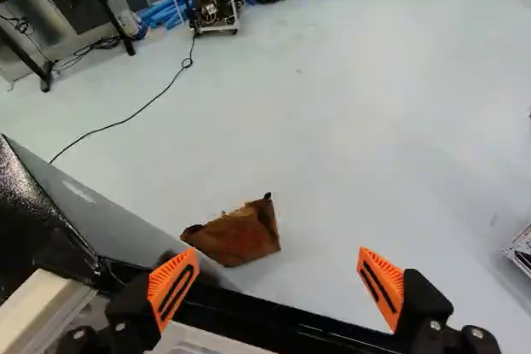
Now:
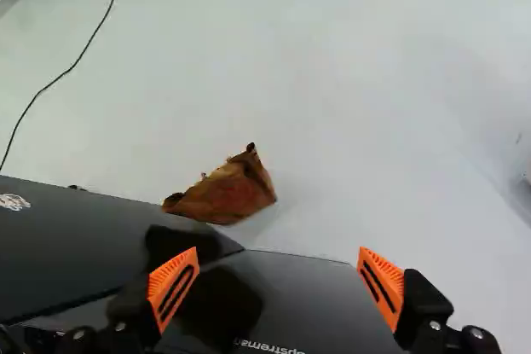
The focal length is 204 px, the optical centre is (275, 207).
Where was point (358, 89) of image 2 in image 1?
[356, 168]
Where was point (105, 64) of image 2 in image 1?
[154, 123]
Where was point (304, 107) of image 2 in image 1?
[311, 176]
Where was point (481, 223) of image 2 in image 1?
[471, 294]
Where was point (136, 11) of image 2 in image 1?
[189, 93]
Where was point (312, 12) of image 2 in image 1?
[322, 112]
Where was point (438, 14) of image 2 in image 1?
[418, 123]
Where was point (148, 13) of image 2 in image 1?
[198, 95]
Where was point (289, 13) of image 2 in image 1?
[305, 111]
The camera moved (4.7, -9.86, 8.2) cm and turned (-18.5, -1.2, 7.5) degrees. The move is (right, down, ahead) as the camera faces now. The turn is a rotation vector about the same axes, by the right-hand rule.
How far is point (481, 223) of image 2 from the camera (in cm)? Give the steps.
Same point in image 1: (471, 294)
Lens distortion: small
Without the rotation = (471, 294) rotated by (18.5, 1.2, -7.5) degrees = (472, 200)
Parallax in y = 200 - 223 = -23 px
Pixels from centre = 200 - 207 = -7 px
Depth = (focal length * move down - pixels from centre * move ahead) / parallax = (204 * (-9.86) - (-7) * 8.2) / (-23) = (-2011.44 - (-57.4)) / (-23) = -1954.04 / (-23) = 85.0 cm
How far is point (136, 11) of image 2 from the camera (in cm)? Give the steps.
Same point in image 1: (189, 93)
Lens distortion: too large to triangulate
Estimated depth ~ 123.2 cm
